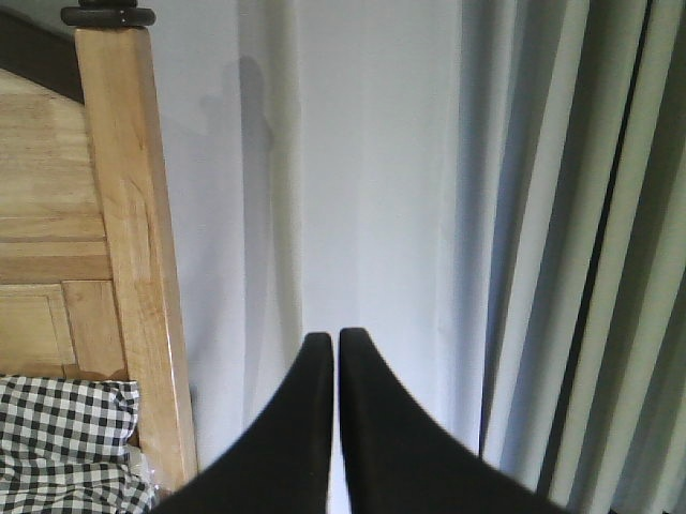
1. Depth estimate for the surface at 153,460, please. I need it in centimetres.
74 centimetres
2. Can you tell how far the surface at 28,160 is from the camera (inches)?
24 inches
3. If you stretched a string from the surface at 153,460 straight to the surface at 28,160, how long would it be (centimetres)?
43 centimetres
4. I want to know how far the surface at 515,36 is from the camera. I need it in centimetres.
75 centimetres
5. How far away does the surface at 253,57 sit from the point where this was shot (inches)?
28 inches
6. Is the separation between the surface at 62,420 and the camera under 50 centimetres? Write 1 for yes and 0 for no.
0
